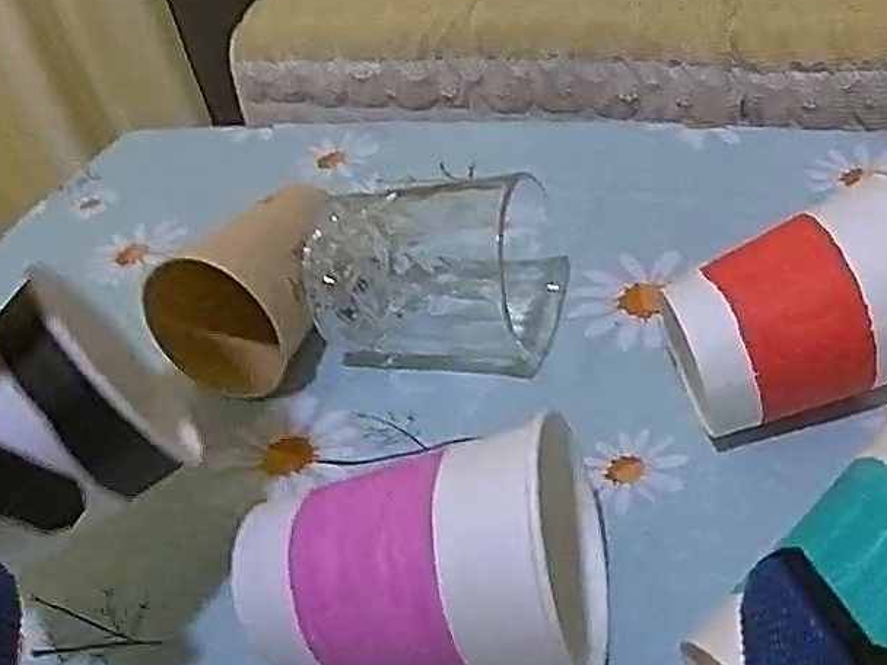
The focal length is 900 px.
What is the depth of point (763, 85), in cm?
67.8
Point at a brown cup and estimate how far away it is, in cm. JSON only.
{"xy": [193, 305], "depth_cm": 38.5}
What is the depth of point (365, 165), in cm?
51.8
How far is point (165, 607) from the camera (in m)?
0.298
